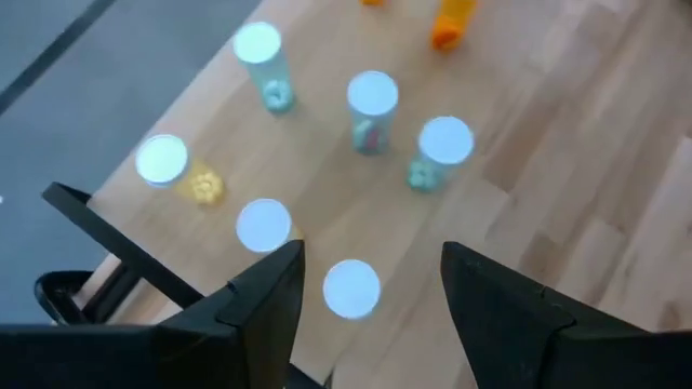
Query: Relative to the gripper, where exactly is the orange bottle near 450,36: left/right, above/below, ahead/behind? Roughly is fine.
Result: Right: 6 centimeters, up: 8 centimeters and forward: 18 centimeters
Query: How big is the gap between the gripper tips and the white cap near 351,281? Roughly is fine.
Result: ~6 centimeters
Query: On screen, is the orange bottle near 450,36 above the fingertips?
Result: Yes
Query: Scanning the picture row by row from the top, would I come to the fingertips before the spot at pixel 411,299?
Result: Yes
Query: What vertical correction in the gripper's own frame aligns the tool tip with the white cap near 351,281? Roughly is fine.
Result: Down: 4 centimeters
